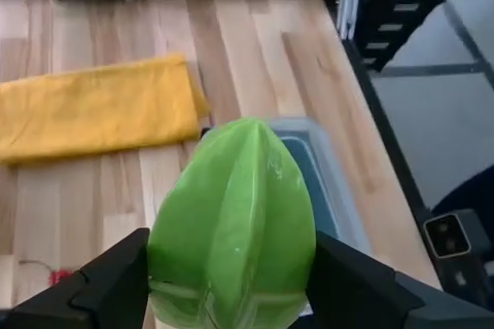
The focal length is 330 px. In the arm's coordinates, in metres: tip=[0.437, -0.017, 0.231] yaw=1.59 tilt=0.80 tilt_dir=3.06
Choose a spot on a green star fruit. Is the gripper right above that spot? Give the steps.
Green star fruit: pixel (233, 235)
Spot straight below the gripper: (232, 246)
Error right in the picture ≈ -0.004 m
Error up in the picture ≈ -0.005 m, after correcting for the viewing angle (in raw pixels, the point is above the landing spot)
Picture right, in the arm's axes = (cos(yaw), sin(yaw)) = (cos(1.59), sin(1.59)) = (-0.019, 1.000)
Picture up, in the arm's axes = (-sin(yaw), cos(yaw)) = (-1.000, -0.019)
Move = error right × picture right + error up × picture up = -0.004 × (-0.019, 1.000) + (-0.005) × (-1.000, -0.019) = (0.005, -0.004) m
Goal = tip + move = (0.437, -0.017) + (0.005, -0.004) = (0.442, -0.021) m
Length of the move = √(0.005² + (-0.004)²) = 0.006 m
Lined up (within 0.02 m)? 0.006 < 0.02, so yes
